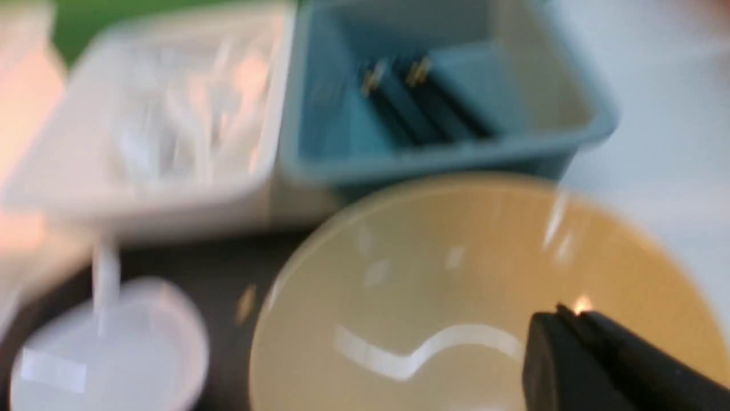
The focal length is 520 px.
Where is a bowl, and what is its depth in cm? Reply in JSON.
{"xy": [457, 297], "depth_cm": 33.7}
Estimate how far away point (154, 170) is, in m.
0.481
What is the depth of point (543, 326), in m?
0.101
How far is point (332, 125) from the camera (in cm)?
46.0
